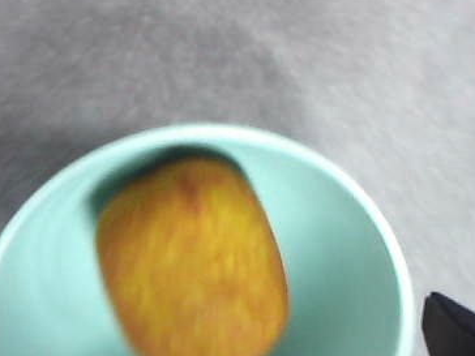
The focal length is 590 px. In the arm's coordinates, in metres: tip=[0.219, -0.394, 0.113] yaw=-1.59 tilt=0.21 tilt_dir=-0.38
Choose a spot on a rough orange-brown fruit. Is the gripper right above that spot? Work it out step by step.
Rough orange-brown fruit: pixel (193, 267)
Going straight down, the gripper lands at: (198, 248)
Offset right in the picture ~ -0.001 m
Offset up in the picture ~ -0.006 m
Picture right, in the arm's axes = (cos(yaw), sin(yaw)) = (cos(-1.59), sin(-1.59)) = (-0.019, -1.000)
Picture up, in the arm's axes = (-sin(yaw), cos(yaw)) = (1.000, -0.019)
Move = offset right * picture right + offset up * picture up = -0.001 * (-0.019, -1.000) + (-0.006) * (1.000, -0.019) = (-0.006, 0.001) m
New position = tip + move = (0.219, -0.394) + (-0.006, 0.001) = (0.213, -0.393) m
Distance to move = sqrt((-0.006)**2 + 0.001**2) = 0.006 m
Lined up (within 0.02 m)? 0.006 < 0.02, so yes
